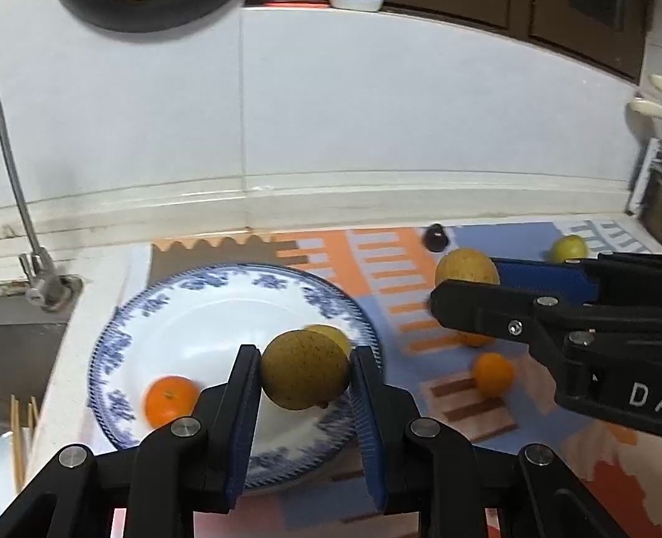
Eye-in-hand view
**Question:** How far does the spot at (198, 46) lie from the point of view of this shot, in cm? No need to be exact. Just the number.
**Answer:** 31

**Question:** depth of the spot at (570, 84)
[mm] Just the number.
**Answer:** 422

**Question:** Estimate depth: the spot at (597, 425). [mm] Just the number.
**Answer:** 229

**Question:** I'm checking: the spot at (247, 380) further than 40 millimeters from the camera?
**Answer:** yes

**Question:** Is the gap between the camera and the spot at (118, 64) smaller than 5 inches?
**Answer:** no

